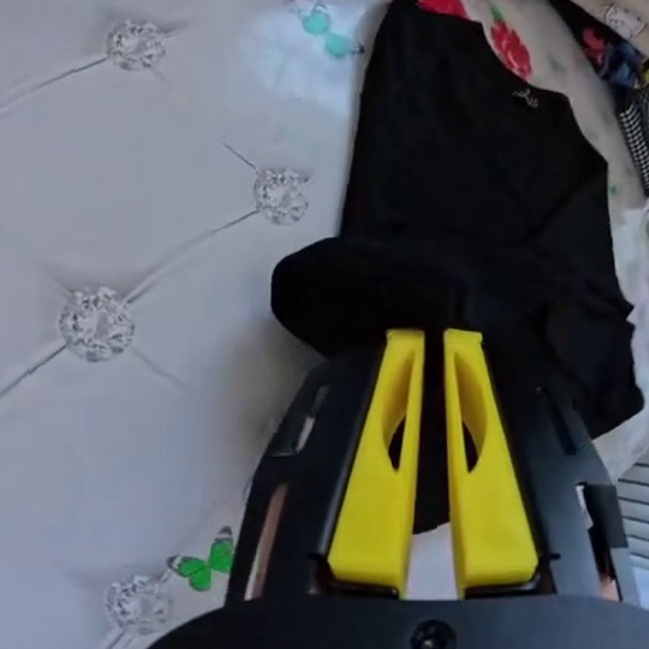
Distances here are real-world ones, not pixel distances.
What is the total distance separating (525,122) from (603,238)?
24.2 cm

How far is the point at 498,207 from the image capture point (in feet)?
1.260

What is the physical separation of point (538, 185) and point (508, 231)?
10.6cm

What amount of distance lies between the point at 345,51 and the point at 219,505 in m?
0.360

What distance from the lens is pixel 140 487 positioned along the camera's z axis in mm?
218

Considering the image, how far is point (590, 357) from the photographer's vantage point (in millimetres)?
472

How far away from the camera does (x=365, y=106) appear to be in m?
0.303

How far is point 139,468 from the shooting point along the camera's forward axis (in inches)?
8.63

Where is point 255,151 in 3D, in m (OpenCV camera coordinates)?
(-0.052, -0.116, 0.263)

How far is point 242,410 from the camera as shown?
10.05 inches

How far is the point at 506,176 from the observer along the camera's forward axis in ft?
1.296

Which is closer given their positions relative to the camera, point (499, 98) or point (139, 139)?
point (139, 139)

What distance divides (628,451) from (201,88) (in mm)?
944

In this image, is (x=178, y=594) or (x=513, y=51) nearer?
(x=178, y=594)

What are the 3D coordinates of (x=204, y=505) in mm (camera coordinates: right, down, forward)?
(-81, 111, 237)

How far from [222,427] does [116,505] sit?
8.2cm

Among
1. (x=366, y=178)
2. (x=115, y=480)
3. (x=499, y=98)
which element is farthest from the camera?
(x=499, y=98)

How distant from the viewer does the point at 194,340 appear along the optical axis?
24.2 centimetres

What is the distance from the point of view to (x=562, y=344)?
43.3 cm

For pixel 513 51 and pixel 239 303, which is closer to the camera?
pixel 239 303

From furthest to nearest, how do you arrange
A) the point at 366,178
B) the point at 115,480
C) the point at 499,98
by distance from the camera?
the point at 499,98, the point at 366,178, the point at 115,480

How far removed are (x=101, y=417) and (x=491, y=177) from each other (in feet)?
1.323

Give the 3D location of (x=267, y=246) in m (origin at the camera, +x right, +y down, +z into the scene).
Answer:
(-0.039, -0.052, 0.268)
